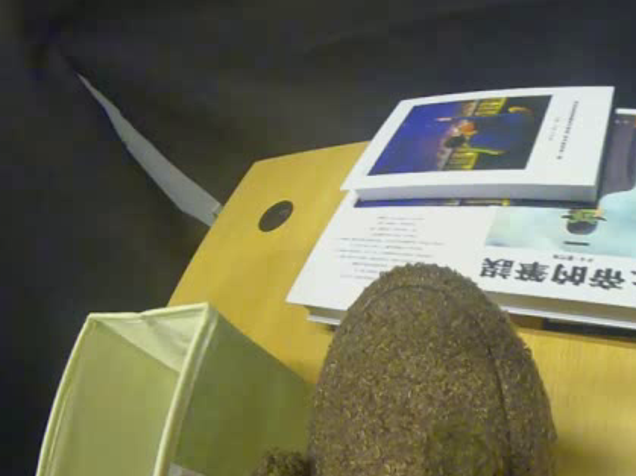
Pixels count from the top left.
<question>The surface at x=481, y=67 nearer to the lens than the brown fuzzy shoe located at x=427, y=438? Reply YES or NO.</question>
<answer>NO</answer>
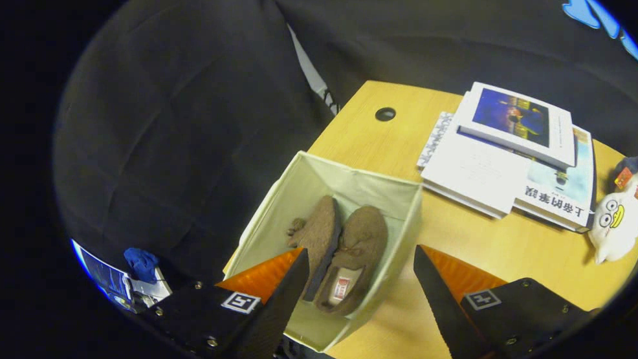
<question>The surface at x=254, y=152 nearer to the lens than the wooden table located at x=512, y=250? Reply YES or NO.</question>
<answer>NO</answer>
